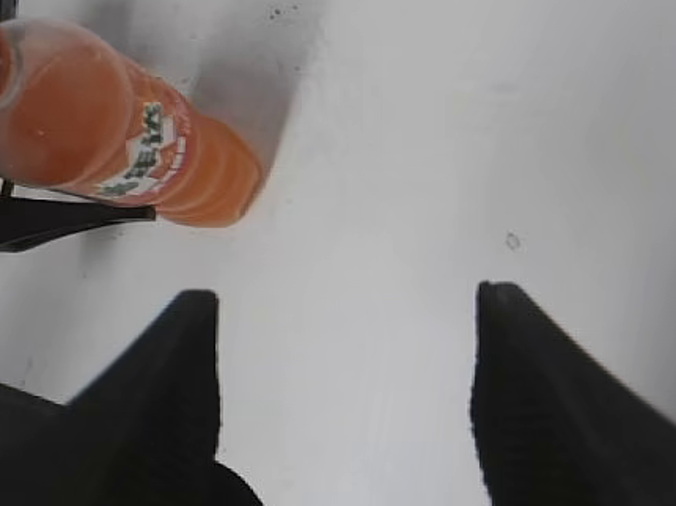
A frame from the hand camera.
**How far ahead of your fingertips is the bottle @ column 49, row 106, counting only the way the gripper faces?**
14.4 cm in the pointing direction.

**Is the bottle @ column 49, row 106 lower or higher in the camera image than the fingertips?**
In the camera image, the bottle @ column 49, row 106 appears higher than the fingertips.

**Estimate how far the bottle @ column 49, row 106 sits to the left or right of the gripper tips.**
From here, 9.5 cm left.

